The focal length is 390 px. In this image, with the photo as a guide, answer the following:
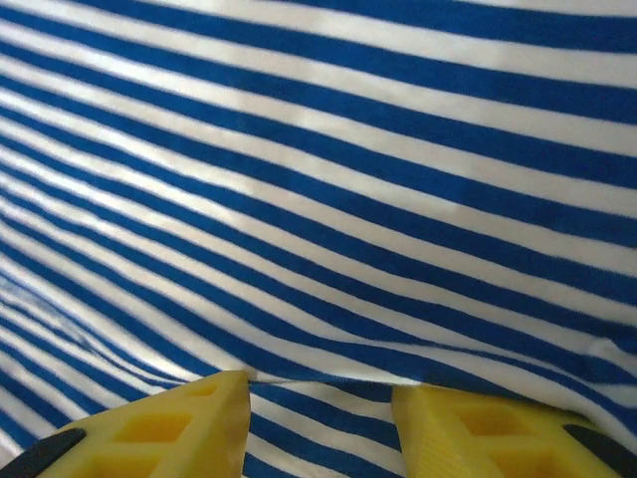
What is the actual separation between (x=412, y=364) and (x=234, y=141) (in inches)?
2.57

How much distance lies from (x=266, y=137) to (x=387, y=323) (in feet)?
0.167

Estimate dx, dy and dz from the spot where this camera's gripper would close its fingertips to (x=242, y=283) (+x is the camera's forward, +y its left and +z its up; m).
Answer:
(0.009, 0.021, 0.024)

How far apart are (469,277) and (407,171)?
2.5cm

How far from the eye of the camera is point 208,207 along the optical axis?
100 millimetres

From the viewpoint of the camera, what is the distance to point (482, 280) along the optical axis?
0.261 feet

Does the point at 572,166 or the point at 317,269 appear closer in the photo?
the point at 572,166

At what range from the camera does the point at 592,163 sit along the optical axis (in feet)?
0.221

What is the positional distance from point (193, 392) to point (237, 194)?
1.81 inches

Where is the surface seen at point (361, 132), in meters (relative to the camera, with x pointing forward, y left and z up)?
(0.081, -0.009, 0.022)

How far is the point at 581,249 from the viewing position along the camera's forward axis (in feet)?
0.233

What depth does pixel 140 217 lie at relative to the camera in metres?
0.109

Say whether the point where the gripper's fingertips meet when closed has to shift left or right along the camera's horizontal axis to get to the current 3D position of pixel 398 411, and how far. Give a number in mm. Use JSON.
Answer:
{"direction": "right", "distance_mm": 17}

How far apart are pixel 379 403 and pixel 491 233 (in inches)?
1.92

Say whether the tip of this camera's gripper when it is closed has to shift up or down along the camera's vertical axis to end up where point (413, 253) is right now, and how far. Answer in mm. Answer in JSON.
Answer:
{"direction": "up", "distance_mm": 32}

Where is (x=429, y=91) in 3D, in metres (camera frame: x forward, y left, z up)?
(0.074, -0.021, 0.028)

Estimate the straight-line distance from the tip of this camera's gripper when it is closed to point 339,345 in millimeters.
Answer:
11

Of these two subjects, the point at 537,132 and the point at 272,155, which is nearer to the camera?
the point at 537,132

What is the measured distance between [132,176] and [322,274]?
0.060m

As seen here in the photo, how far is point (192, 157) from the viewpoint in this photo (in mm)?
98

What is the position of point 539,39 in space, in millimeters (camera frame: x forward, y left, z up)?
(66, -38, 34)

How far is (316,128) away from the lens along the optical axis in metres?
0.085

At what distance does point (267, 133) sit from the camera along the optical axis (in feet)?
0.292

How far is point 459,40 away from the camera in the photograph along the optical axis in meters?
0.070

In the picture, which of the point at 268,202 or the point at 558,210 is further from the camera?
the point at 268,202
